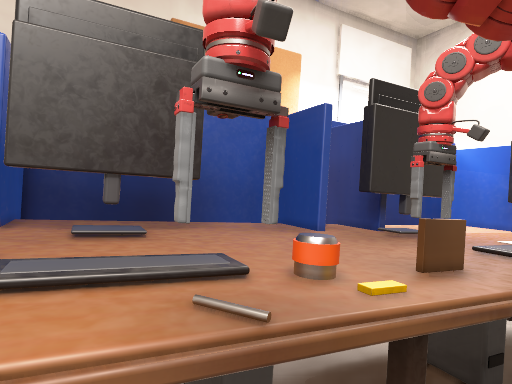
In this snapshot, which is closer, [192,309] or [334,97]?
[192,309]

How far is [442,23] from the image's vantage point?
3879 mm

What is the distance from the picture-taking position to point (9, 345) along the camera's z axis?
0.344 m

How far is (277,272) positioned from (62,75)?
2.841 feet

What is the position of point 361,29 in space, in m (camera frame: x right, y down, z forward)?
(1.198, -1.846, 3.875)

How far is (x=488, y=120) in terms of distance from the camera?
11.391 feet

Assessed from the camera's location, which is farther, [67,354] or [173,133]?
[173,133]

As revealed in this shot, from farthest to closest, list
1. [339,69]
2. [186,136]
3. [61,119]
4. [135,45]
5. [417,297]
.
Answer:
[339,69]
[135,45]
[61,119]
[417,297]
[186,136]

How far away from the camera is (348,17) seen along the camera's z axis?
3.786m

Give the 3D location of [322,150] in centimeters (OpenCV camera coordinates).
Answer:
(31.9, -19.9, 163.5)

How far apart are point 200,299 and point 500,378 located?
2.016 metres

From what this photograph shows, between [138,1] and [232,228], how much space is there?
2.309 meters

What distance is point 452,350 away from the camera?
72.36 inches

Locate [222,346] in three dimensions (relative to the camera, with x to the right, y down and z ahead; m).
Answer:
(-0.040, 0.183, 0.403)

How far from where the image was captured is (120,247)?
0.909 meters

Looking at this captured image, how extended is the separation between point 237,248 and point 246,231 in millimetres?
439

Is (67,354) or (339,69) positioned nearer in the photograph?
(67,354)

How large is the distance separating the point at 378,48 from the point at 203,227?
3.437 m

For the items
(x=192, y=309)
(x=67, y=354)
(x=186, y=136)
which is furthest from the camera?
(x=192, y=309)

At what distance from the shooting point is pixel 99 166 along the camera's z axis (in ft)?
3.528

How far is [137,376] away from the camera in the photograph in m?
0.347

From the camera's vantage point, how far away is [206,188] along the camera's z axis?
1.887 meters

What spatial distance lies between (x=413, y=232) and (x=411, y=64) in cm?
334.3
